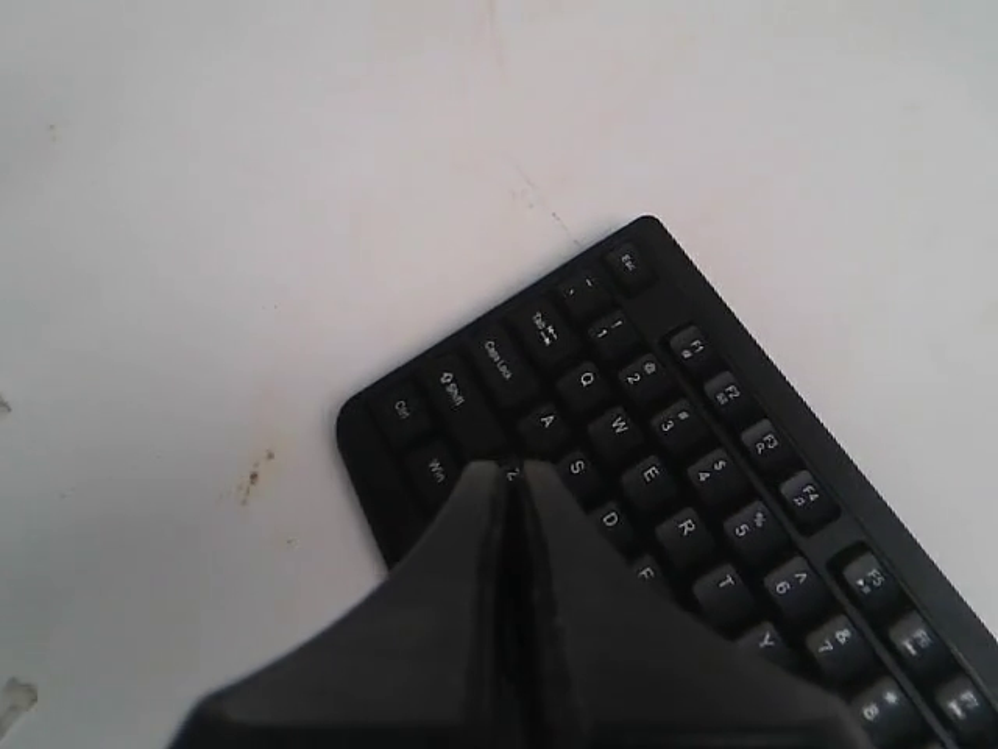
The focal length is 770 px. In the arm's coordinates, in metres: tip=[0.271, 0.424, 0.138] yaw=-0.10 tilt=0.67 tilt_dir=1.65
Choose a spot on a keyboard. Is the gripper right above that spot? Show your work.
Keyboard: pixel (618, 373)
Spot straight below the gripper: (550, 570)
Error right in the picture ~ 0.024 m
Error up in the picture ~ 0.063 m
Picture right, in the arm's axes = (cos(yaw), sin(yaw)) = (cos(-0.10), sin(-0.10)) = (0.995, -0.100)
Picture up, in the arm's axes = (-sin(yaw), cos(yaw)) = (0.100, 0.995)
Move = error right * picture right + error up * picture up = 0.024 * (0.995, -0.100) + 0.063 * (0.100, 0.995) = (0.030, 0.060) m
Target = tip + move = (0.271, 0.424) + (0.030, 0.060) = (0.301, 0.484) m
Length of the move = sqrt(0.030**2 + 0.060**2) = 0.067 m
Lined up (within 0.02 m)? 0.067 >= 0.02, so no
